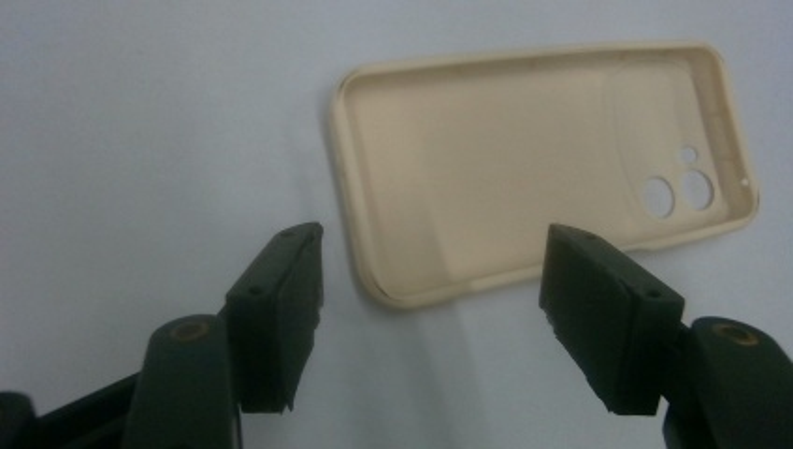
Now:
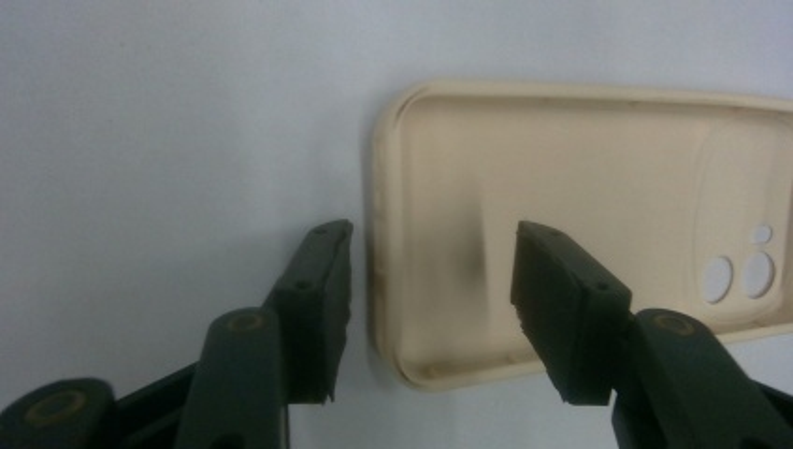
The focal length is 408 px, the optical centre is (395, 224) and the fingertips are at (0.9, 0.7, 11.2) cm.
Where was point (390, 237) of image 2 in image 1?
[356, 192]
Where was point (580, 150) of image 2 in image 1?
[497, 107]
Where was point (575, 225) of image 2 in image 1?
[511, 172]
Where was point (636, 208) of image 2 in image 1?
[561, 147]
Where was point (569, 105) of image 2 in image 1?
[478, 72]
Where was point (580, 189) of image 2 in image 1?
[507, 140]
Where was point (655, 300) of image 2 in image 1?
[604, 224]
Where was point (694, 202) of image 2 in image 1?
[613, 135]
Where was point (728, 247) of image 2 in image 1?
[659, 170]
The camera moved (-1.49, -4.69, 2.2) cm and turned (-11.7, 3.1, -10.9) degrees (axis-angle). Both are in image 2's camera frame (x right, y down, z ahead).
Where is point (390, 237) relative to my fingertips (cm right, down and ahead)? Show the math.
Match in image 1: (356, 192)
Lens distortion: small
Without the rotation = (356, 192) rotated by (11.7, -3.1, 10.9) degrees = (347, 96)
Disparity in y = 96 - 237 = -141 px
Pixels from centre = 96 - 224 = -128 px
Depth = (focal length × move down - pixels from centre × move ahead) / disparity = (408 × (-4.69) - (-128) × 2.2) / (-141) = (-1913.52 - (-281.6)) / (-141) = -1631.92 / (-141) = 11.6 cm
Right of the camera = (x - centre x) × depth / focal length = (390 - 395) × 11.6 / 408 = -0.1 cm
Down from the camera = (y - centre y) × depth / focal length = (237 - 224) × 11.6 / 408 = 0.4 cm
From the fingertips = (right, down, depth) - fingertips = (-0.1, 0.4, 11.6) - (0.9, 0.7, 11.2) = (-1.0, -0.3, 0.4) cm
Would closing now pinch that exact spot? yes
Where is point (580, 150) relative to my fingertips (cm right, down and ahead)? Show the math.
Match in image 1: (497, 107)
Lens distortion: small
Without the rotation = (497, 107) rotated by (11.7, -3.1, 10.9) degrees = (511, 34)
Disparity in y = 34 - 150 = -116 px
Pixels from centre = 34 - 224 = -190 px
Depth = (focal length × move down - pixels from centre × move ahead) / disparity = (408 × (-4.69) - (-190) × 2.2) / (-116) = (-1913.52 - (-418)) / (-116) = -1495.52 / (-116) = 12.9 cm
Right of the camera = (x - centre x) × depth / focal length = (580 - 395) × 12.9 / 408 = 5.8 cm
Down from the camera = (y - centre y) × depth / focal length = (150 - 224) × 12.9 / 408 = -2.3 cm
From the fingertips = (right, down, depth) - fingertips = (5.8, -2.3, 12.9) - (0.9, 0.7, 11.2) = (4.9, -3.0, 1.7) cm
Would closing now pinch that exact spot? no
